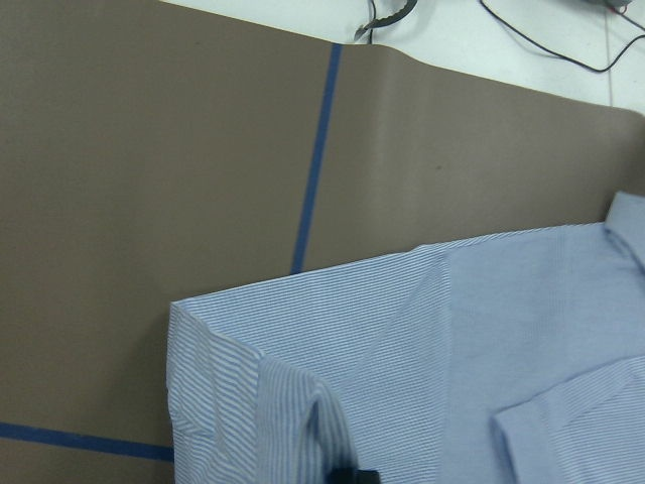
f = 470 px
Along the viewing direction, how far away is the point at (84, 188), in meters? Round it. 0.39 m
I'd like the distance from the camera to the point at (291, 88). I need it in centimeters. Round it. 46 cm
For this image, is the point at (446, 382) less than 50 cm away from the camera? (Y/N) Y
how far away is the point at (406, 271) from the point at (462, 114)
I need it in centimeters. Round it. 18 cm
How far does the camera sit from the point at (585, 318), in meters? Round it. 0.44 m
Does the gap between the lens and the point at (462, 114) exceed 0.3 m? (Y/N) Y
